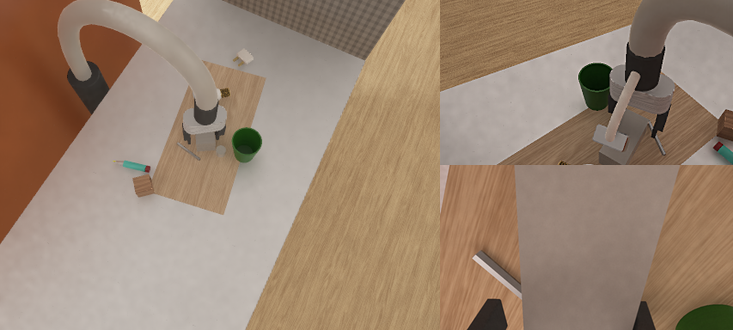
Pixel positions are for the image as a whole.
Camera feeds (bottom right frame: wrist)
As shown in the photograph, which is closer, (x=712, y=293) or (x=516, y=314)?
(x=712, y=293)

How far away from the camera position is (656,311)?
0.146 metres

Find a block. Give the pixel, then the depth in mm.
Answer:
(588, 241), 70 mm

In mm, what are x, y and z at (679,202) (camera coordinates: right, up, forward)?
(52, 25, 111)

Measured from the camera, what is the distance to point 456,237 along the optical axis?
5.24 inches

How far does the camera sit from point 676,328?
0.488 feet

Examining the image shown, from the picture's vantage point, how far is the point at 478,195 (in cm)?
11.9

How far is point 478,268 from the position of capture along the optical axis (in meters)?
0.143

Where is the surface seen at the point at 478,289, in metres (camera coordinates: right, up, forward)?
(-0.083, -0.032, 0.151)

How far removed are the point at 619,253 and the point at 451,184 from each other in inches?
4.33

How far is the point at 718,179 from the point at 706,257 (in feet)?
0.153

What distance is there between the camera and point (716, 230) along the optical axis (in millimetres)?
116

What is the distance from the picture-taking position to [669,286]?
136mm

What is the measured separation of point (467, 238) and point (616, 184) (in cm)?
11.5

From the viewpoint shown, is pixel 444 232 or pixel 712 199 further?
pixel 444 232

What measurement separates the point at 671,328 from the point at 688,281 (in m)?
0.044

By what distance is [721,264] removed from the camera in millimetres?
125

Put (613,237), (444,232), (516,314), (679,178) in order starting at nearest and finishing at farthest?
(613,237) < (679,178) < (444,232) < (516,314)
